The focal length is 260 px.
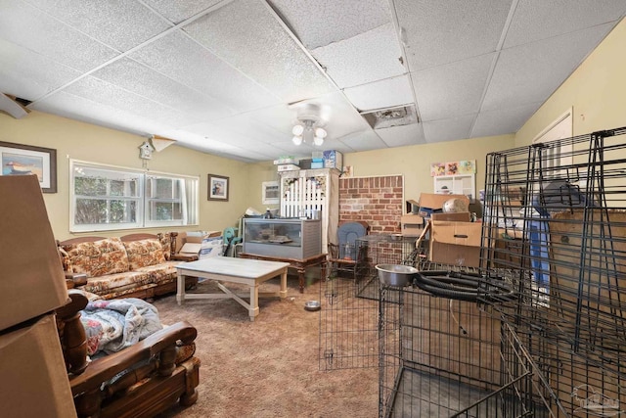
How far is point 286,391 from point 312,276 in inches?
105

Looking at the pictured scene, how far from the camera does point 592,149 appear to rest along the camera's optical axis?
55cm

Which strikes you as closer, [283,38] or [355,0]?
[355,0]

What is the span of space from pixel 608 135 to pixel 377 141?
3.45 meters

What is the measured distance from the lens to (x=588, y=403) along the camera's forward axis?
951mm

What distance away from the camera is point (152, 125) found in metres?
3.29

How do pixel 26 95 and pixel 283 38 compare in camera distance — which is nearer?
pixel 283 38

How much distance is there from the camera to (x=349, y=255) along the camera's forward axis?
4.22m

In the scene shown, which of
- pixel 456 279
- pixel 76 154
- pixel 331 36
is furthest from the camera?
pixel 76 154

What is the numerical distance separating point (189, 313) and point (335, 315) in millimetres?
1635

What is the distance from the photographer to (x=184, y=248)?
158 inches

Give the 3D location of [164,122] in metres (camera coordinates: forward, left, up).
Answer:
(3.18, 1.83, 1.06)

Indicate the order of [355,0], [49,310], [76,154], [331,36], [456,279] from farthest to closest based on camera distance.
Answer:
[76,154]
[331,36]
[355,0]
[456,279]
[49,310]

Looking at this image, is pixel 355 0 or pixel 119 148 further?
pixel 119 148

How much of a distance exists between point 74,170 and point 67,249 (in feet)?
3.21

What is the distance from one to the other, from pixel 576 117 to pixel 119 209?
5034 mm

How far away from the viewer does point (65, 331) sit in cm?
107

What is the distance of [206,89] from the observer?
2.28 m

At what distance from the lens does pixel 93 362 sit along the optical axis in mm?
1206

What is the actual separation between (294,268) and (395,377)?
2318 mm

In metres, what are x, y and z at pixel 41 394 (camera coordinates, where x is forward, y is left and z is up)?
(0.70, 0.74, -0.50)

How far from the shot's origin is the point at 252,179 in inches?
222

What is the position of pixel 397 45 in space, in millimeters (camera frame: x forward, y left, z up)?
(1632, -538, 1038)
